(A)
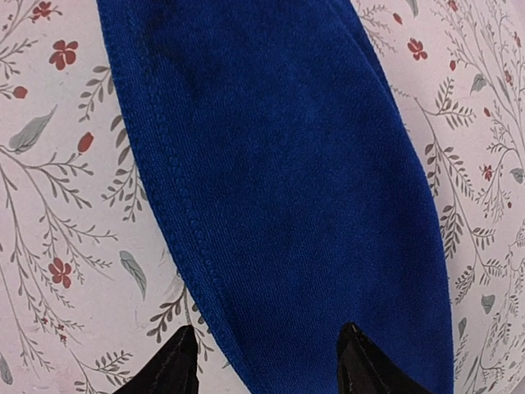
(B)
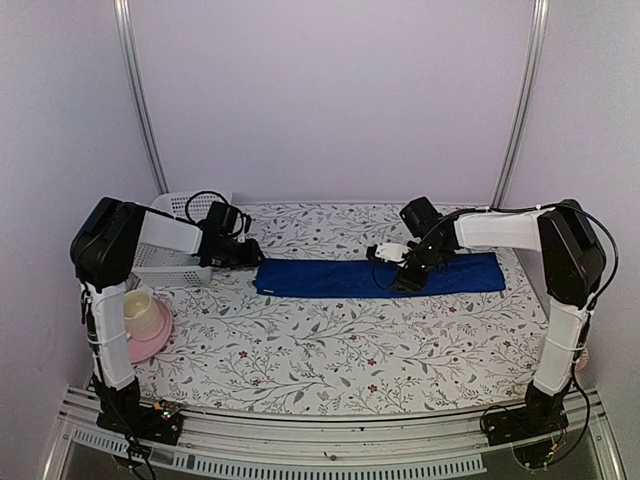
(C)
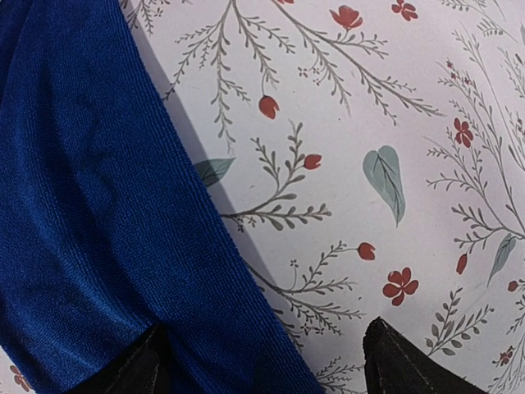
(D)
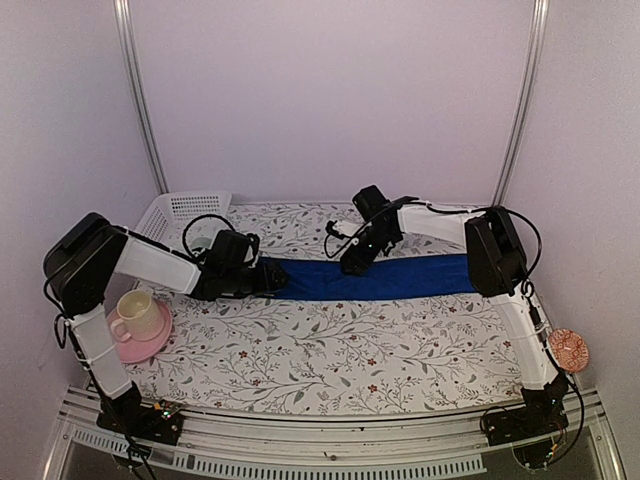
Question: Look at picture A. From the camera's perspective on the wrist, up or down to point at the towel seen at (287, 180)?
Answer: up

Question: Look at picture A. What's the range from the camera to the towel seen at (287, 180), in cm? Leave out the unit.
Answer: 12.5

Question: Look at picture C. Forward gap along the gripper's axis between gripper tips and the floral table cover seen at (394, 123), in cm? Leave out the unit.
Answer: 5.0

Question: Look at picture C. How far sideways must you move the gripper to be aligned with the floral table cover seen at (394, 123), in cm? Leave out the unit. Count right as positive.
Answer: +5.5

